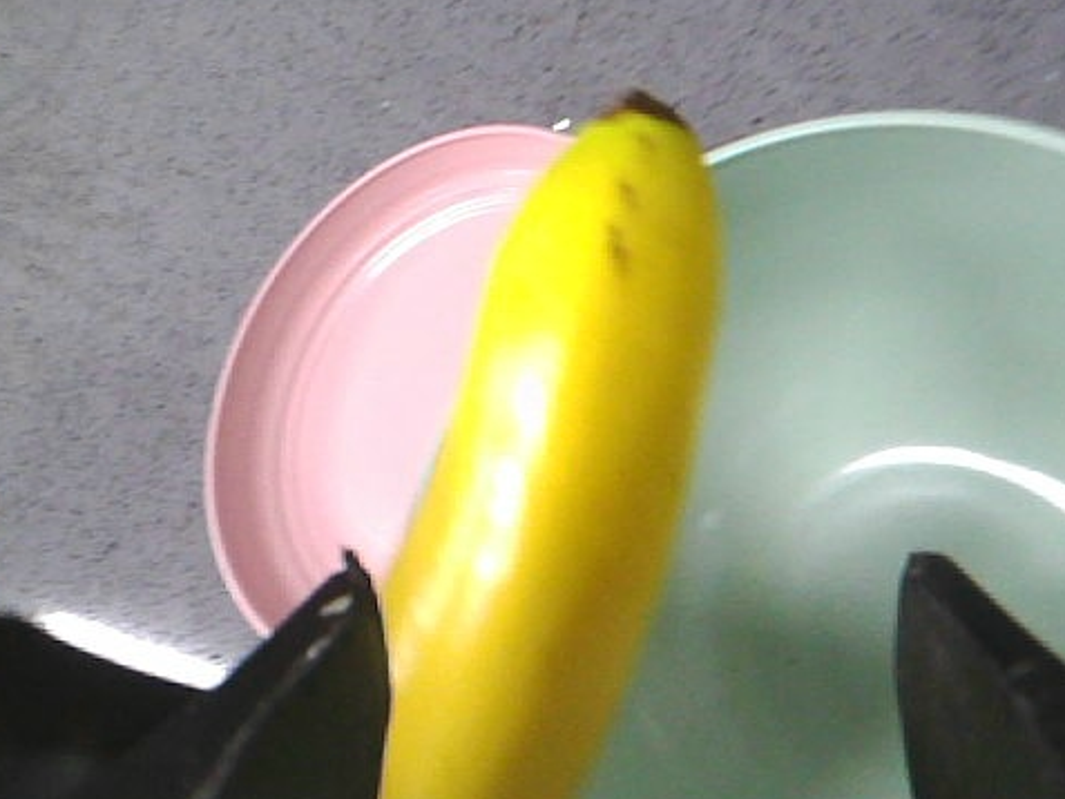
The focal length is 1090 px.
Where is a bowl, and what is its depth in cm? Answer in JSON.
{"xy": [972, 503], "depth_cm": 27.6}
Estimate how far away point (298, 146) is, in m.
0.508
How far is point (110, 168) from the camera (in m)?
0.585
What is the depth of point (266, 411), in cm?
42.7
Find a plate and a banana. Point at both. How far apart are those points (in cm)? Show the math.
Plate: at (349, 391), depth ~ 42.1 cm
Banana: at (572, 458), depth ~ 14.8 cm
Offset across the image ~ 9.9 cm
Depth offset = 42.1 - 14.8 = 27.3 cm
Straight-line distance = sqrt(offset across the image**2 + depth offset**2) = sqrt(9.9**2 + 27.3**2) = 29.0 cm
